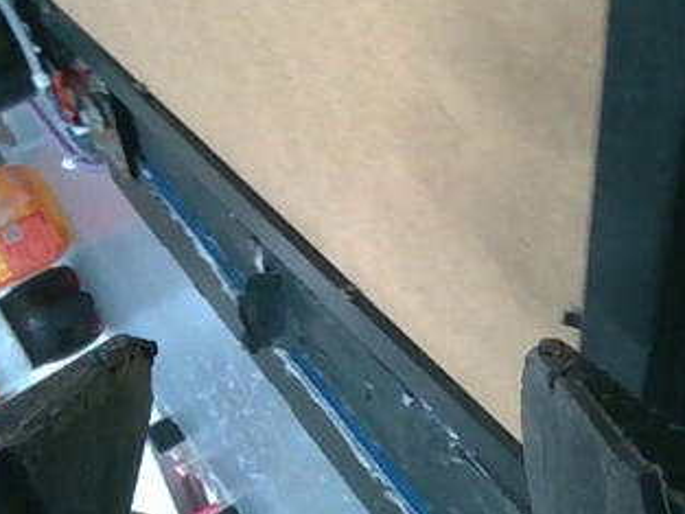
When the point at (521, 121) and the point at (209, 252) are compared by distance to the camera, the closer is the point at (521, 121).
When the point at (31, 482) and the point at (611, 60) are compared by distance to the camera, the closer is the point at (31, 482).
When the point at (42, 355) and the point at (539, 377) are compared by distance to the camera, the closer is the point at (539, 377).
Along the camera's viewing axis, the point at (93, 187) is 62 cm out.
